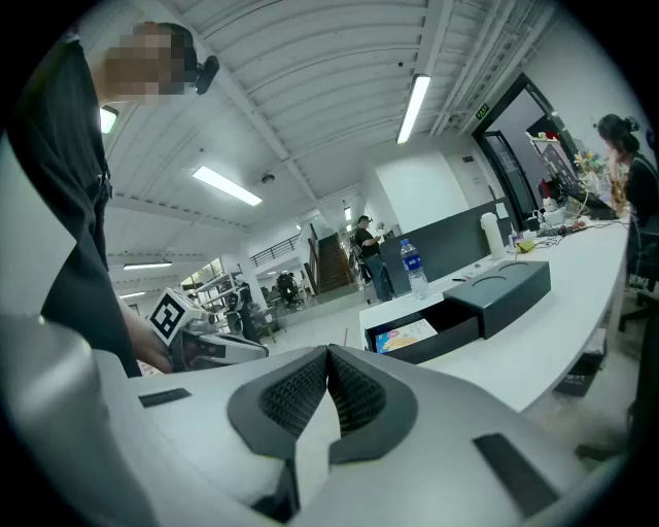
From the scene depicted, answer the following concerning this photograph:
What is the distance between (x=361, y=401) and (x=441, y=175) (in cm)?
353.2

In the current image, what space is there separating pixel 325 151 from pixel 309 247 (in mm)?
2262

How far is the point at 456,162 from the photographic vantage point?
2295 mm

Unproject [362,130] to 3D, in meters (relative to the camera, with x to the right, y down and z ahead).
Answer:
(0.505, -2.098, 1.951)

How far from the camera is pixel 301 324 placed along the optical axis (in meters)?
3.459

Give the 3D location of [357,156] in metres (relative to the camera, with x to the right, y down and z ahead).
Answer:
(0.540, -2.138, 2.698)

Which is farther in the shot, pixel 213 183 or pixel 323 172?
pixel 323 172

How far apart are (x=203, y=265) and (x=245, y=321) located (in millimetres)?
2654

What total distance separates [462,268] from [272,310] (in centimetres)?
381.8

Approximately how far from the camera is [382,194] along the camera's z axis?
8.582 ft

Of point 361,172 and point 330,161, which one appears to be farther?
point 361,172

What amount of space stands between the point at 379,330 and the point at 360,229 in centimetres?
274.3

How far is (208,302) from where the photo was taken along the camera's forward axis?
339.2cm

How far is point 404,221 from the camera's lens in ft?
8.020

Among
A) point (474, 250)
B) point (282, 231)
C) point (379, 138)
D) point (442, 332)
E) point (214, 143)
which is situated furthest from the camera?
point (282, 231)

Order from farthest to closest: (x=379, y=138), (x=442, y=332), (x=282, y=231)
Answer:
(x=282, y=231) > (x=379, y=138) > (x=442, y=332)

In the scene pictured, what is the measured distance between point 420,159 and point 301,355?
11.559ft

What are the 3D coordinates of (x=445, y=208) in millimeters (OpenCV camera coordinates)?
(2055, -1010, 2327)

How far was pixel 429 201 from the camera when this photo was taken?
236.5cm

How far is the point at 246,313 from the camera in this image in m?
2.609

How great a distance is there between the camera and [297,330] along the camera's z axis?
3.105 m

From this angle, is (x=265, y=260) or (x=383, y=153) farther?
(x=265, y=260)

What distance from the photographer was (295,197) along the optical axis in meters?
3.383
